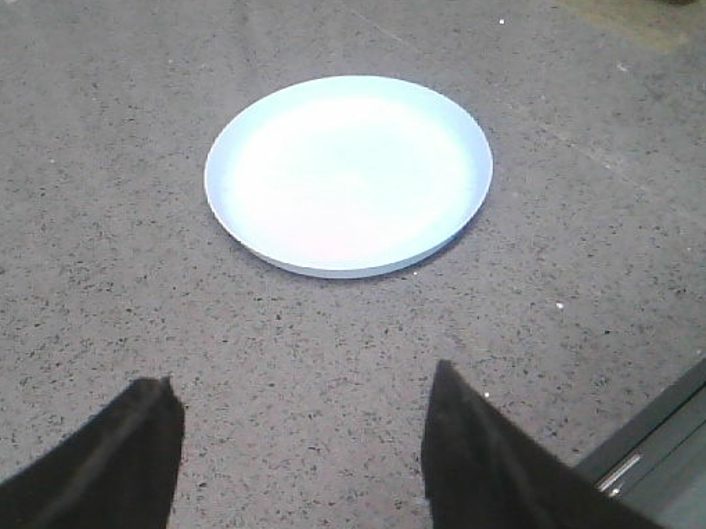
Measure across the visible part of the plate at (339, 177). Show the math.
Physical size: about 18.1 cm
Edges: (205, 177), (490, 177)
Size in pixels = 490 - 205 = 285 px
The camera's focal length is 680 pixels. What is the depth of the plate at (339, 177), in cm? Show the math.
Distance from the camera = focal length * physical size / size in pixels = 680 * 18.1 / 285 = 43.2 cm
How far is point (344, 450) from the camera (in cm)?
33.2
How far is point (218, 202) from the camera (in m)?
0.427
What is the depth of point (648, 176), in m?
0.430
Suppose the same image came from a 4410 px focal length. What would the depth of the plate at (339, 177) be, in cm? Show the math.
Distance from the camera = focal length * physical size / size in pixels = 4410 * 18.1 / 285 = 280.1 cm
